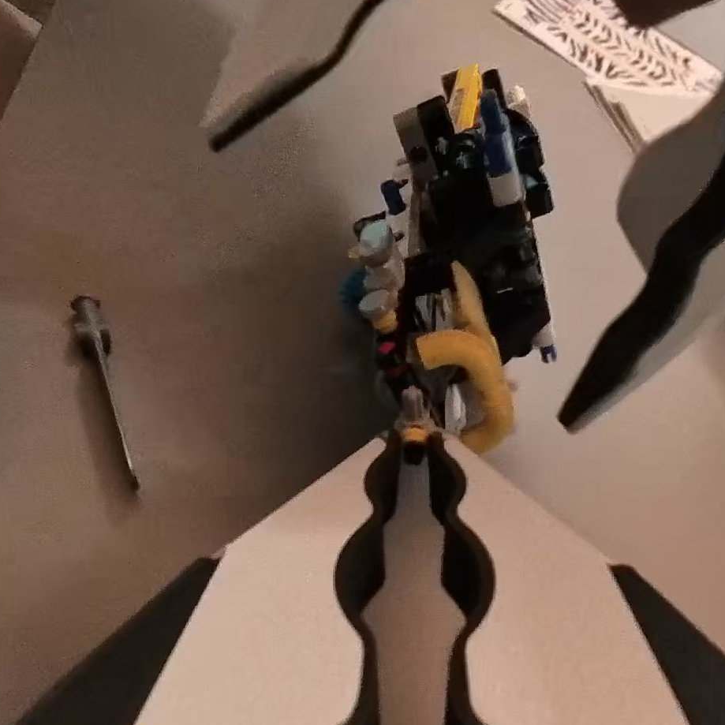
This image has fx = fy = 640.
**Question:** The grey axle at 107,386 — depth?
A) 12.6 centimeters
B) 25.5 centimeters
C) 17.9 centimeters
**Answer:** C) 17.9 centimeters

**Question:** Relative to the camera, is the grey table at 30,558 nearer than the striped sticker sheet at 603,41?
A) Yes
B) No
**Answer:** A) Yes

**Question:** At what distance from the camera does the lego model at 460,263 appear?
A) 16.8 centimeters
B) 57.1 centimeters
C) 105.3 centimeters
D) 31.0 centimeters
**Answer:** A) 16.8 centimeters

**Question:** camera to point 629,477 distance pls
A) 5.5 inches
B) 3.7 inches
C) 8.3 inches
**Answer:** C) 8.3 inches

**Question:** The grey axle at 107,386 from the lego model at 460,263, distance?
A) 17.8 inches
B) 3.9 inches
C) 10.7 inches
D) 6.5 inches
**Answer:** B) 3.9 inches

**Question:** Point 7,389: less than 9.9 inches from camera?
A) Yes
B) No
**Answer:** A) Yes

